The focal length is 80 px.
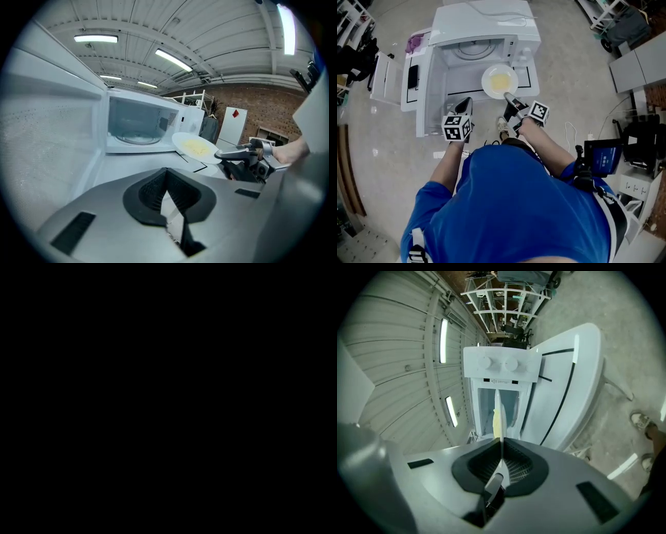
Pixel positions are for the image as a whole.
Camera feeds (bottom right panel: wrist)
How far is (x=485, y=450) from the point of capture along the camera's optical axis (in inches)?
2.87

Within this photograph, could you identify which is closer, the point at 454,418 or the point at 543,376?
the point at 543,376

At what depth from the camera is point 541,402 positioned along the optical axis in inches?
9.39

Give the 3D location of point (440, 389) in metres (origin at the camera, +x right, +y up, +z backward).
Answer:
(-1.936, 0.362, -2.039)

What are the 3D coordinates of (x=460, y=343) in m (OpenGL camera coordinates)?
(-1.760, 2.434, -2.582)

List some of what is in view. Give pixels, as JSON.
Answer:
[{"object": "plate", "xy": [498, 417]}]

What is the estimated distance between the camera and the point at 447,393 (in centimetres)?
245.5

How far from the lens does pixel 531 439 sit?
0.28m

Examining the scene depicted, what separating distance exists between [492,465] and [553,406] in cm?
18.1

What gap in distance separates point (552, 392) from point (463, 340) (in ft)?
12.84

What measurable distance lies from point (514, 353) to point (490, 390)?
1.245 feet

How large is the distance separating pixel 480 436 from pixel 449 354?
307.1cm

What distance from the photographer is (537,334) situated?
5.536 ft

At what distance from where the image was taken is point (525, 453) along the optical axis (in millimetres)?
66

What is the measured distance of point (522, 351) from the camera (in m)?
0.20

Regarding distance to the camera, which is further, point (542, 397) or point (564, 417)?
point (542, 397)

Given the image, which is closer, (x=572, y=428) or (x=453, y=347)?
(x=572, y=428)

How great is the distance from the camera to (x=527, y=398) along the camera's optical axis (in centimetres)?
29.9
